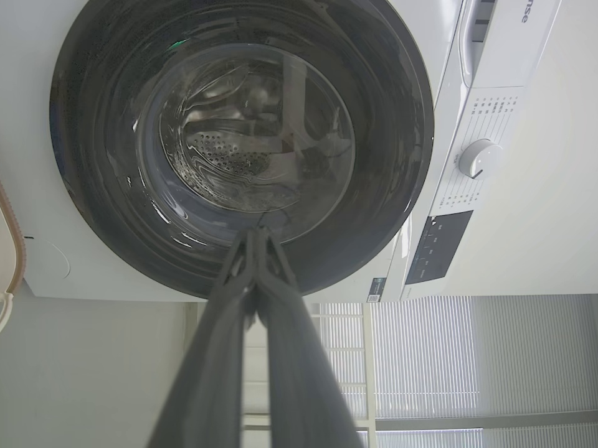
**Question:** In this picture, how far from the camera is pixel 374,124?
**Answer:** 39.5 cm.

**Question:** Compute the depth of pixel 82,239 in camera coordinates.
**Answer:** 48.8 cm.

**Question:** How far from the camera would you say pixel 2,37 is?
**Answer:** 31.4 cm.

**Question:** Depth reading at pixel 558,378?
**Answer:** 176.7 cm.

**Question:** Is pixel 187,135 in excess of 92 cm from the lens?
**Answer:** No.

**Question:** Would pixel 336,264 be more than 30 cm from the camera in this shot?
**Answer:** Yes.

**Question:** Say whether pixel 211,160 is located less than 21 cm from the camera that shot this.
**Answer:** No.

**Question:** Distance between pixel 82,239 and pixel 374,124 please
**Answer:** 49.5 cm.

